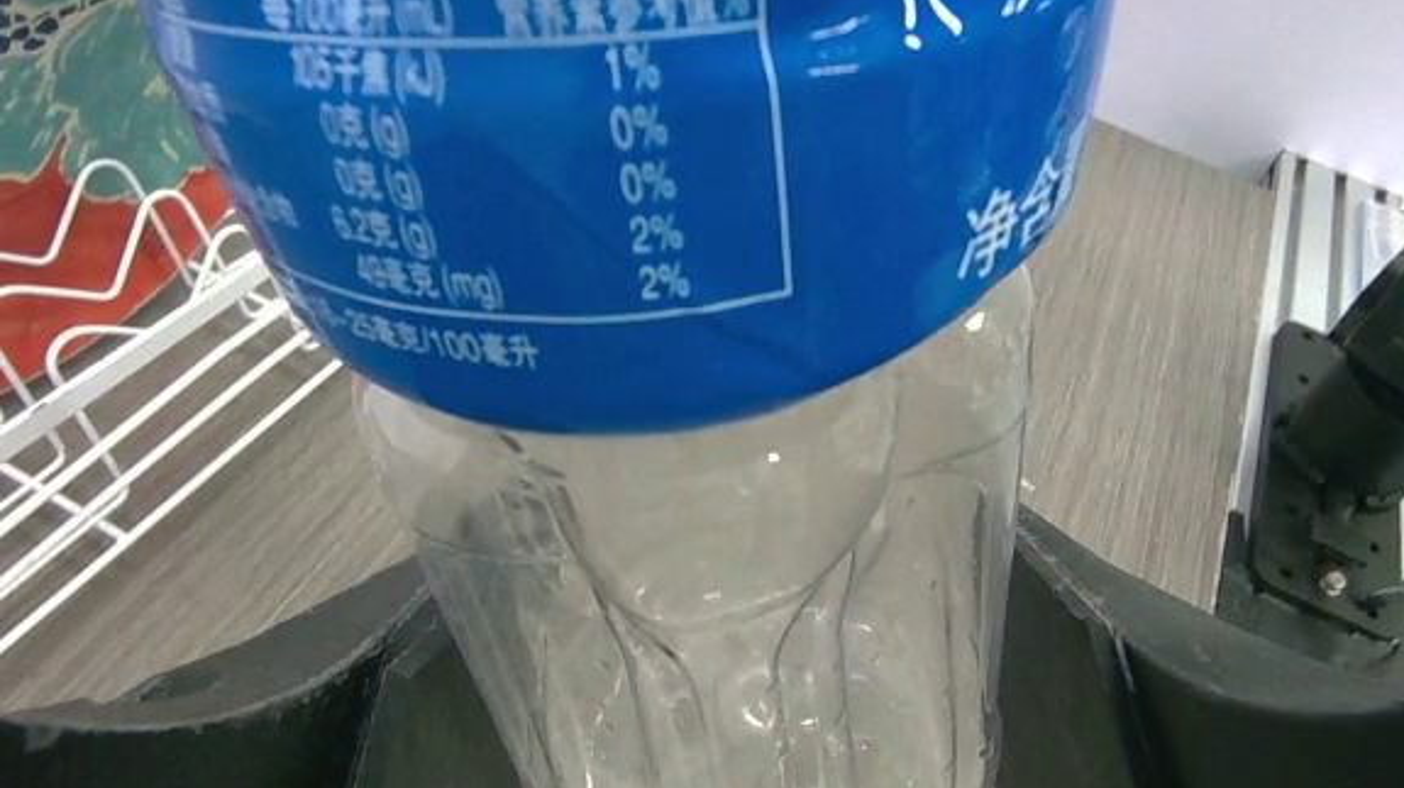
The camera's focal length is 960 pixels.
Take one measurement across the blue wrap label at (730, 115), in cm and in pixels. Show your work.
True size ~ 5.5 cm
Edges: (194, 115), (1085, 115)
Size in pixels = 1085 - 194 = 891 px
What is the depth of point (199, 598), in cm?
34.1
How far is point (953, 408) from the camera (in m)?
0.087
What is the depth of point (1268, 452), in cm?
48.3
